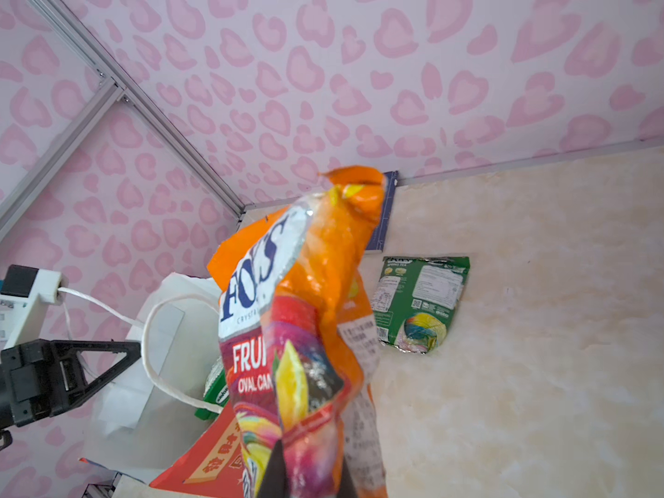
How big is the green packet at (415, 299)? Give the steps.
Physical size: about 14.1 cm
Edges: (401, 349), (428, 258)
Size in pixels = sqrt((428 - 401)^2 + (349 - 258)^2) = 95 px
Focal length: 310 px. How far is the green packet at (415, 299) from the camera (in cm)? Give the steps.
Depth = focal length * physical size / size in pixels = 310 * 14.1 / 95 = 46.0 cm
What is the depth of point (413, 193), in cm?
59.8
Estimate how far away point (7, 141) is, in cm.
56.0
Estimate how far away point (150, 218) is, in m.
0.766
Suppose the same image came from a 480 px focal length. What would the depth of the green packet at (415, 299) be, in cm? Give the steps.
Depth = focal length * physical size / size in pixels = 480 * 14.1 / 95 = 71.2 cm
